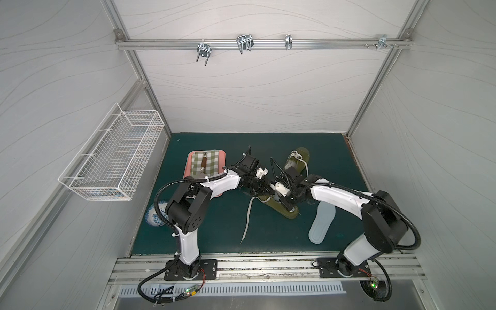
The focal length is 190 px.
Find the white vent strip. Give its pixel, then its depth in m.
(282, 289), 0.713 m
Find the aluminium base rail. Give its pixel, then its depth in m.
(410, 267), 0.773 m
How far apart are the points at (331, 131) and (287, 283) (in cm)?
93.6
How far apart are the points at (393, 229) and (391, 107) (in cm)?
68.2
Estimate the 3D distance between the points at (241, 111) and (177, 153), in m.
0.460
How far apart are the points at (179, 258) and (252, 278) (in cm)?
29.6
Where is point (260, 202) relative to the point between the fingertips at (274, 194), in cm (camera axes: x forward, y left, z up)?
2.8, 6.4, -4.4
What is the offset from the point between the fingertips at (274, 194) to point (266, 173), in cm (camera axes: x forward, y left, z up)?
1.6, 3.2, 9.3
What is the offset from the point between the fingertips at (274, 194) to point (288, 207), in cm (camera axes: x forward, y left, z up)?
-9.4, -4.7, -3.4
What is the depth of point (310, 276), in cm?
74.6
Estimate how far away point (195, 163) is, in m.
1.076
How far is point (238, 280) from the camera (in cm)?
73.0
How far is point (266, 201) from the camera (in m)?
0.879
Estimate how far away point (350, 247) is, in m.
0.618
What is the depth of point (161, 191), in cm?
47.6
